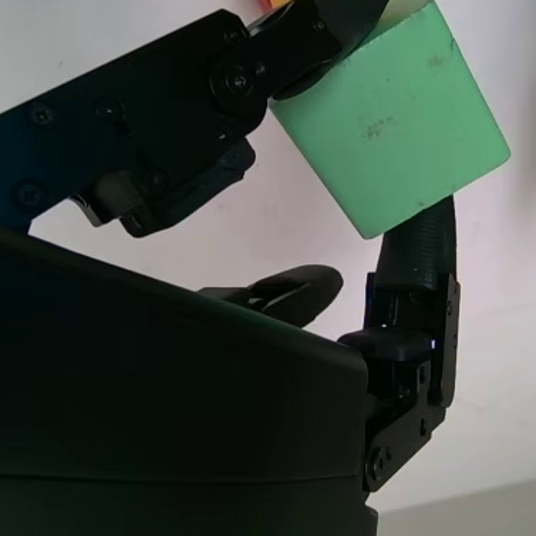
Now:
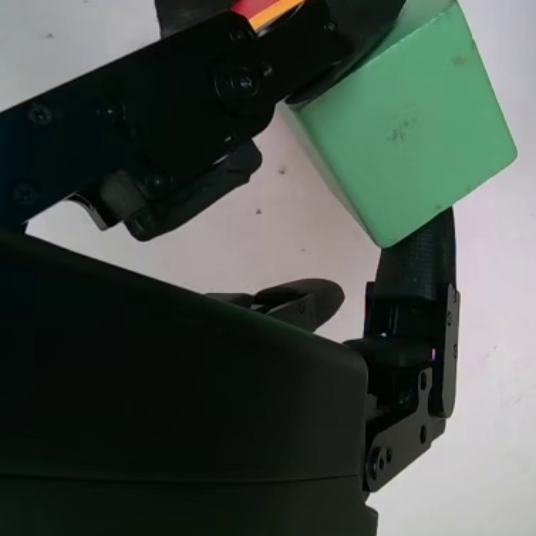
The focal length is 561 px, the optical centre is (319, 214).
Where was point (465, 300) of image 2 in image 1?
hidden
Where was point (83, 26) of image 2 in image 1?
out of view
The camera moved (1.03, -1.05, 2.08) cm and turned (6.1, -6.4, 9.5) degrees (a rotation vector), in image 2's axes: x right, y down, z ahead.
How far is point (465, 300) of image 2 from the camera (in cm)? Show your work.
In image 1: hidden, so can't triangulate
Depth ≈ 37.5 cm
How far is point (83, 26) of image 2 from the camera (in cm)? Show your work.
In image 1: out of view, so can't triangulate
Depth ≈ 23.5 cm
